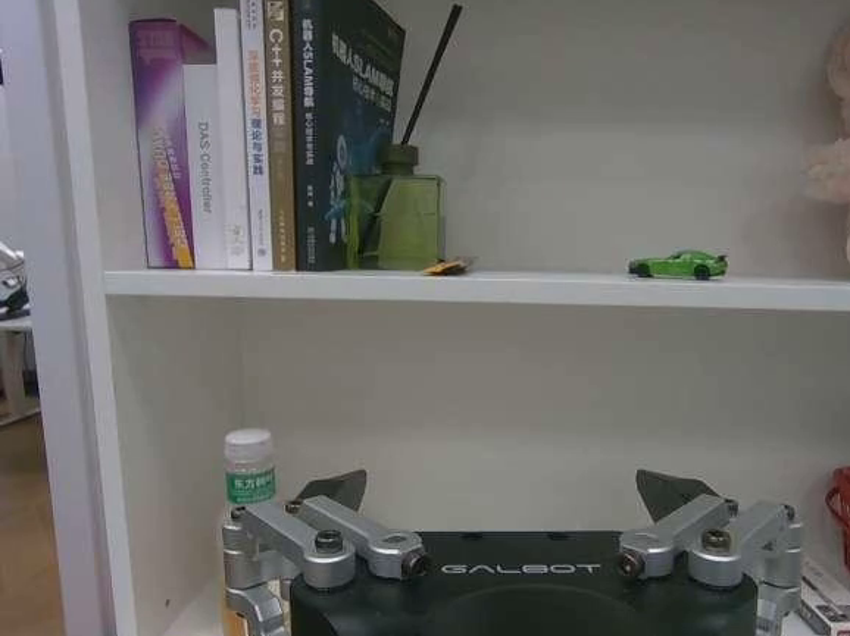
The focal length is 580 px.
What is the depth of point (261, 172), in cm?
48.5
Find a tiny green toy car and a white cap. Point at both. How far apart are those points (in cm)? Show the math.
Tiny green toy car: at (687, 263), depth ~ 49.1 cm
White cap: at (246, 444), depth ~ 49.4 cm
Gap across the image ~ 40.5 cm
Depth gap = 49.4 - 49.1 = 0.3 cm
Total distance = sqrt(gap across the image**2 + depth gap**2) = sqrt(40.5**2 + 0.3**2) = 40.5 cm
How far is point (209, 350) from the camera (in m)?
0.630
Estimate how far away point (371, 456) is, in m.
0.726
